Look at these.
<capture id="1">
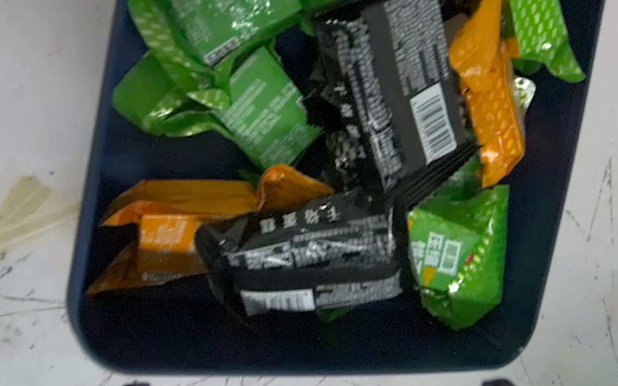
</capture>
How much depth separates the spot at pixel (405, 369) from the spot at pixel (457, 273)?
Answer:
Around 3.2 cm deeper.
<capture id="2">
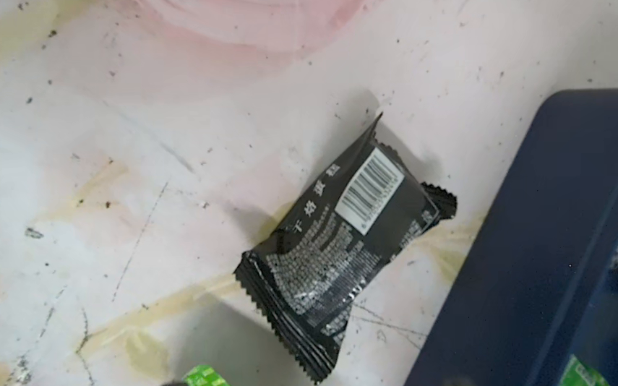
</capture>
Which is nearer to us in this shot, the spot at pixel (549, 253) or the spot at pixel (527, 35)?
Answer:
The nearer one is the spot at pixel (549, 253).
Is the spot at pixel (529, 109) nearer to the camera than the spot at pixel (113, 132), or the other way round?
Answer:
The spot at pixel (113, 132) is in front.
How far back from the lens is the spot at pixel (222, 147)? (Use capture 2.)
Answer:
Its depth is about 17.4 cm.
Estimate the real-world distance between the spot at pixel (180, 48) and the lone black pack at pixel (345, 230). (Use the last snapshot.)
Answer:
Straight line: 8.1 cm.
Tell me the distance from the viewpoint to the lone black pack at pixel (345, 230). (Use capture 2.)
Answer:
Around 16.7 cm.
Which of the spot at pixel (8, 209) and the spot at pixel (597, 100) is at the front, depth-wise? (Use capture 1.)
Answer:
I'd say the spot at pixel (8, 209).
